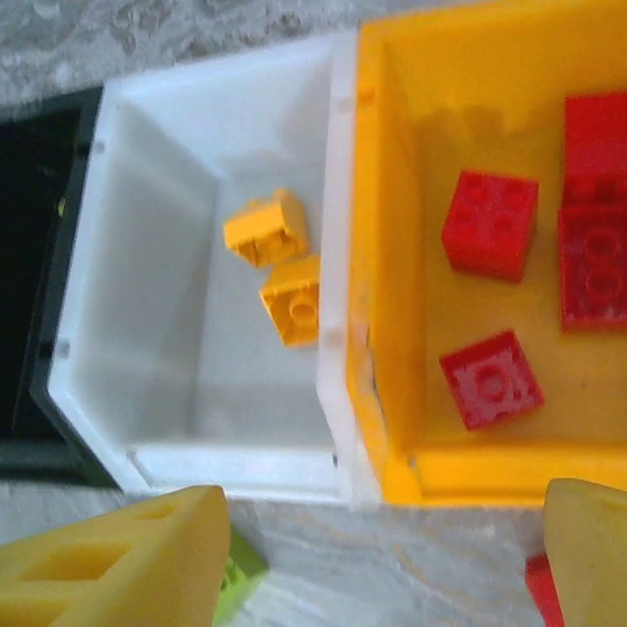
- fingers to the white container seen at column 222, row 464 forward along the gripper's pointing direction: 9.2 centimeters.
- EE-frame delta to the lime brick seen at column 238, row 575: Left: 6.2 centimeters, down: 12.2 centimeters, forward: 7.9 centimeters.
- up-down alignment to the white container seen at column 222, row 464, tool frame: Down: 7.2 centimeters.
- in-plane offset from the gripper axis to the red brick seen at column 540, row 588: Right: 5.4 centimeters, down: 8.8 centimeters.
